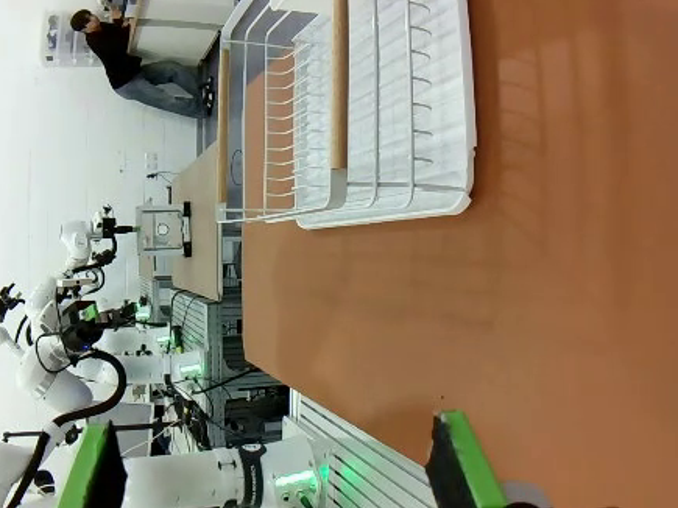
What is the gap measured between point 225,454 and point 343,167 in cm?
72.3

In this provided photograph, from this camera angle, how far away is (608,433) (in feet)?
1.202

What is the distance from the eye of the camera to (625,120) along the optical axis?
365 millimetres

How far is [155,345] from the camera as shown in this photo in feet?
9.824

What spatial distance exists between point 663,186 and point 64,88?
4726 mm

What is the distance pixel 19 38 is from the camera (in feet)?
12.911

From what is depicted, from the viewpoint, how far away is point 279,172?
102.6cm

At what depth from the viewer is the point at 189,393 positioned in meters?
2.174

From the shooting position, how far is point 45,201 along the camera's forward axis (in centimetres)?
408.9

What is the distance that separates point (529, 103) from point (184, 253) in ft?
7.714

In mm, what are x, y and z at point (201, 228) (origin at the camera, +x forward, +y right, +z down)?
(2374, -586, -114)

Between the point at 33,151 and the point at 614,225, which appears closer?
the point at 614,225

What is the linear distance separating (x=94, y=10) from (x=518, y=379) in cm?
490.0

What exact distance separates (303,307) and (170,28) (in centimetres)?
403.6

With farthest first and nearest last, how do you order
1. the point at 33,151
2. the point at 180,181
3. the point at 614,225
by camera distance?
the point at 33,151 → the point at 180,181 → the point at 614,225

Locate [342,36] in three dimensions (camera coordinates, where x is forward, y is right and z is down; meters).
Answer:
(0.456, 0.005, -0.184)

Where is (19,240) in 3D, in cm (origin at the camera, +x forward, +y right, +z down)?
(397.5, -251.8, -13.9)

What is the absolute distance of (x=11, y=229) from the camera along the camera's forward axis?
393.8 cm

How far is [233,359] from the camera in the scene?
2195 millimetres

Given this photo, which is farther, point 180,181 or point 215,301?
point 180,181

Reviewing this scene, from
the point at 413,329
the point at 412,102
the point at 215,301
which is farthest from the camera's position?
the point at 215,301
